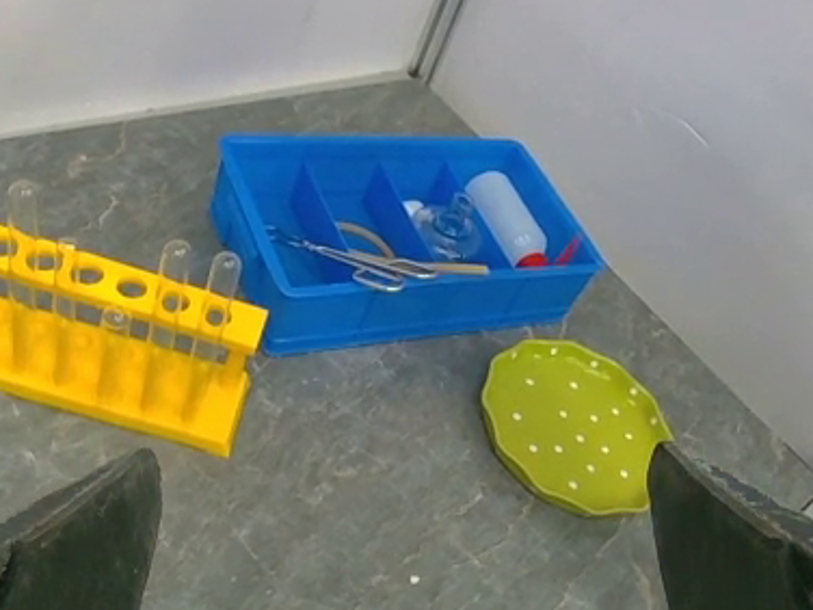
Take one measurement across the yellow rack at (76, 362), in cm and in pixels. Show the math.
True span ≈ 11.8 cm
Opposite edges: (66, 410), (109, 259)
Span in the image = √((109 − 66)² + (410 − 259)²) = 157 px
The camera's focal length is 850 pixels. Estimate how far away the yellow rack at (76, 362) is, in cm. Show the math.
Distance from the camera = focal length × true span ÷ span in the image = 850 × 11.8 ÷ 157 = 63.9 cm
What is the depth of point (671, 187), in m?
0.960
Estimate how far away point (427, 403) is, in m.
0.760
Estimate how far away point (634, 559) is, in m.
0.729
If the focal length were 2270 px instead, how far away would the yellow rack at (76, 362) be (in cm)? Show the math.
Distance from the camera = focal length × true span ÷ span in the image = 2270 × 11.8 ÷ 157 = 170.6 cm
